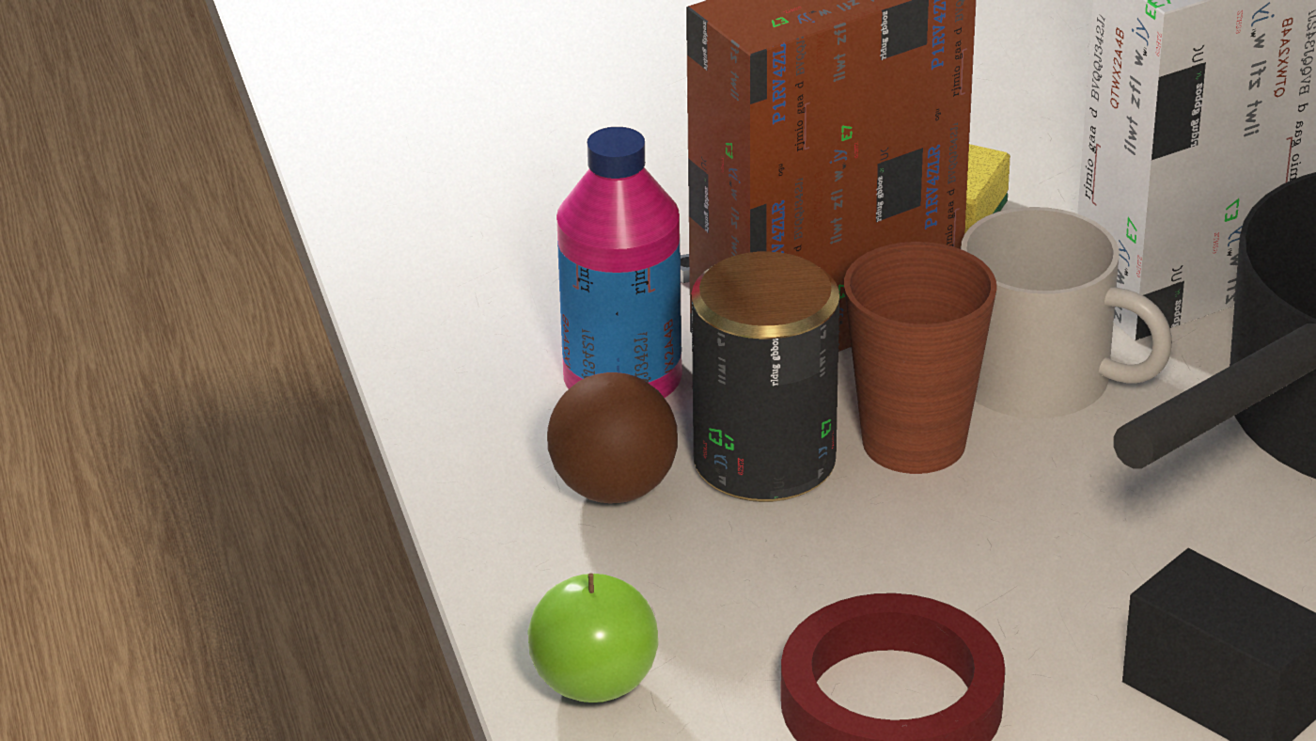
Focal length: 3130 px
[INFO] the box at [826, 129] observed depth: 5.3 ft
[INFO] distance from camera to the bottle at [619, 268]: 5.3 ft
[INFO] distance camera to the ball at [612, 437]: 5.1 ft
